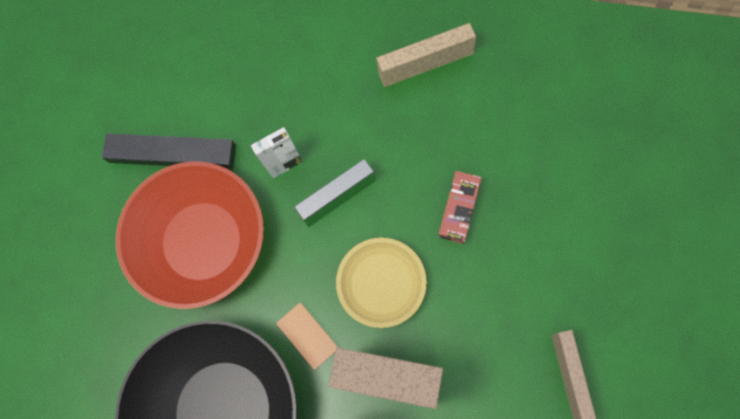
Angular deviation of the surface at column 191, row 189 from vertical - 39 degrees
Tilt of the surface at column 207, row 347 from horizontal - 45 degrees
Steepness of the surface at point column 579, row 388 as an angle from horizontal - 0 degrees
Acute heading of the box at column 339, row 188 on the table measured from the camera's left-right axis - 35 degrees
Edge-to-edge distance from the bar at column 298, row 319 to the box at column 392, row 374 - 1.5 cm
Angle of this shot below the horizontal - 75 degrees
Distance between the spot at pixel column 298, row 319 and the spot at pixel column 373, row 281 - 8.8 cm
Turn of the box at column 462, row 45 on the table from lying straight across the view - 20 degrees
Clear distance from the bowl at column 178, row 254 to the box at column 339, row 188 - 3.5 cm
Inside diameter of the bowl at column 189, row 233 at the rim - 14.5 cm
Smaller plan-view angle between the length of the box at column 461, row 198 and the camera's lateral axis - 74 degrees
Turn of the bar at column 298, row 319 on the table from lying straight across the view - 49 degrees
